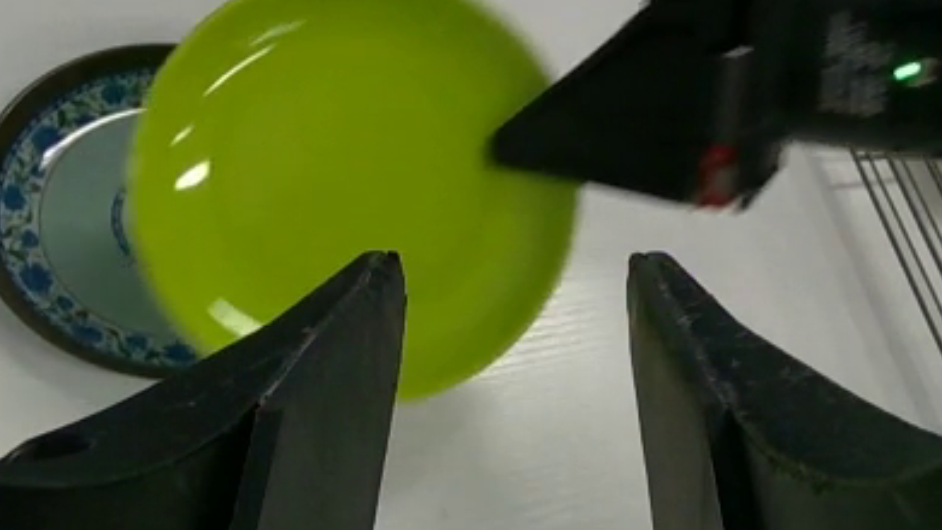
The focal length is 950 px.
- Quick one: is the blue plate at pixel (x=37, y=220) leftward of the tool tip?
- yes
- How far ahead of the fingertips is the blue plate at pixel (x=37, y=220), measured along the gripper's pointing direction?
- 123 millimeters
